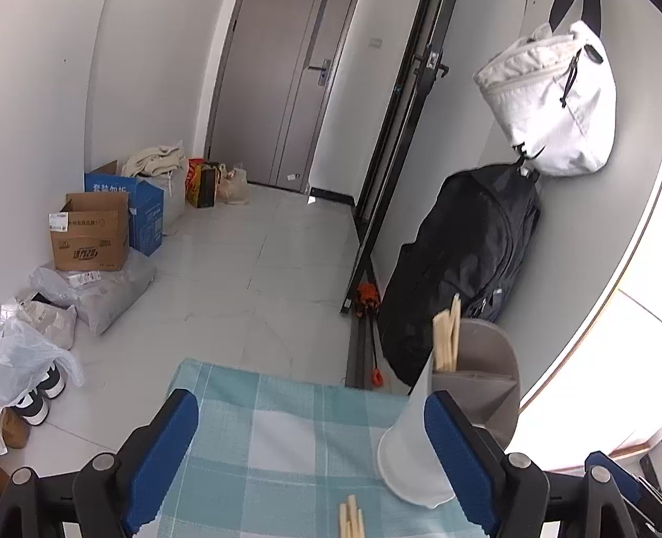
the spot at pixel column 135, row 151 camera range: 1344 millimetres
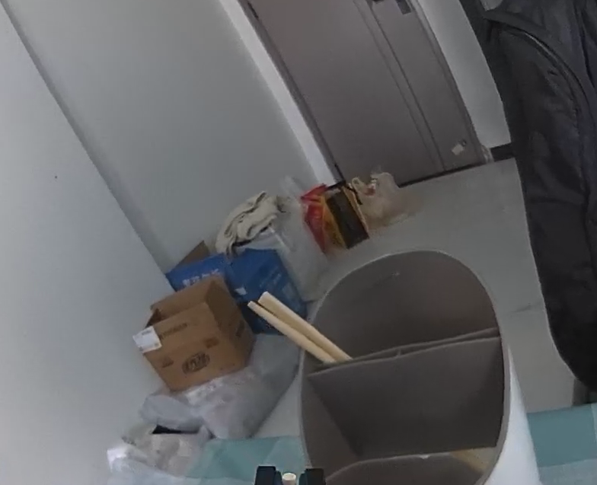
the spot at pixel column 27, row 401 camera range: 958 millimetres
